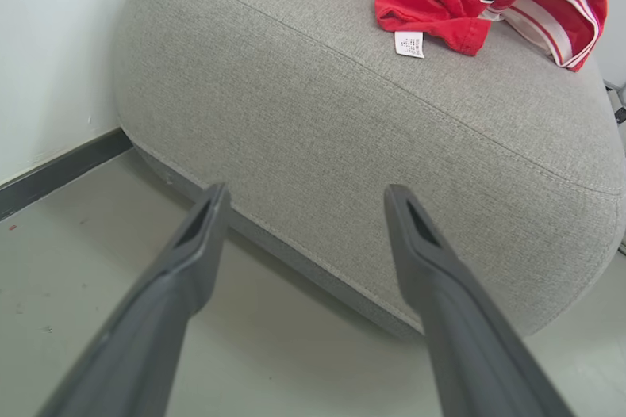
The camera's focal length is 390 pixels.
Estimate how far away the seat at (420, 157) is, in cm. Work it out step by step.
True size ≈ 51.9 cm
Edge pixels: (121, 9), (614, 253)
Apparent size = √((614 - 121)² + (253 - 9)²) = 550 px
Distance from the camera = focal length · true size / apparent size = 390 · 51.9 / 550 = 36.8 cm
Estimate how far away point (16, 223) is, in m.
0.45
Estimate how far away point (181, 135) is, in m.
0.42
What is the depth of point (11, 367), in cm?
35.2
